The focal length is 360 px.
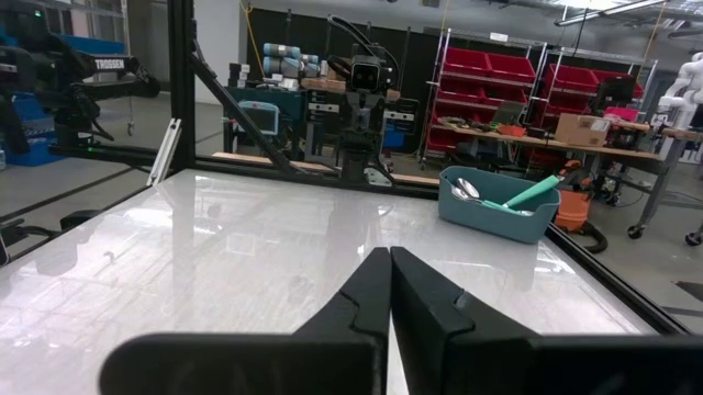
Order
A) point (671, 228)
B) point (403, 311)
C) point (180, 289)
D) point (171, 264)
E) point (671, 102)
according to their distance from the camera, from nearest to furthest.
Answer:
1. point (403, 311)
2. point (180, 289)
3. point (171, 264)
4. point (671, 102)
5. point (671, 228)

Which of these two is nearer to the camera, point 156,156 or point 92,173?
point 156,156

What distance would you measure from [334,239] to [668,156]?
3533mm

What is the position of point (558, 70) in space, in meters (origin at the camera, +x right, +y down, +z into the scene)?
(2.095, -1.306, 3.600)

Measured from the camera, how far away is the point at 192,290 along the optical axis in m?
0.357

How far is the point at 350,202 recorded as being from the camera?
2.170 feet

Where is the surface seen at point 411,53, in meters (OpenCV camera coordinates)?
(0.605, -1.520, 3.705)

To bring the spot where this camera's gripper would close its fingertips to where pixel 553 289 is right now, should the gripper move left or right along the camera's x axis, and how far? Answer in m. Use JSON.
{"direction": "right", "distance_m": 0.244}

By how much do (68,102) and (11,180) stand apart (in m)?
2.859

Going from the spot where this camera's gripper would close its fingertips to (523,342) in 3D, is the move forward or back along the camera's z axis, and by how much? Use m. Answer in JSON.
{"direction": "back", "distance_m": 0.072}

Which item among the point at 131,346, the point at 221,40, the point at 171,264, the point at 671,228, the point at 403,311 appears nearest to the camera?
the point at 131,346

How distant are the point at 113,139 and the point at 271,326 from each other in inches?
26.49

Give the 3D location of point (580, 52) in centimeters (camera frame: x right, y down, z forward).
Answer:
(251.0, -162.0, 389.0)

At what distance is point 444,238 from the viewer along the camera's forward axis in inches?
22.04

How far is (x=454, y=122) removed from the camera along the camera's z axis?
3.234m

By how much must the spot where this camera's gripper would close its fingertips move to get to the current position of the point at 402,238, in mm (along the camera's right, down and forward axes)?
(64, 42, 431)

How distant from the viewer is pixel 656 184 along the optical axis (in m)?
2.899

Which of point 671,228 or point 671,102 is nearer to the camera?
point 671,102

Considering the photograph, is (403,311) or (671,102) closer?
(403,311)

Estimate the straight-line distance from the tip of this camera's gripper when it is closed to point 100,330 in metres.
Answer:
0.299

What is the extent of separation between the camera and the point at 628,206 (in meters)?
3.815

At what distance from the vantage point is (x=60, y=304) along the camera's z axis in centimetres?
31.2

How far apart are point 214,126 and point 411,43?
217.7 cm

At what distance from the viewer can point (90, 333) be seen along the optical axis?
0.286 meters

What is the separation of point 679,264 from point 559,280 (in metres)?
3.016

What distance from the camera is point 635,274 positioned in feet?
7.701

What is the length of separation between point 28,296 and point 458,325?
407 mm
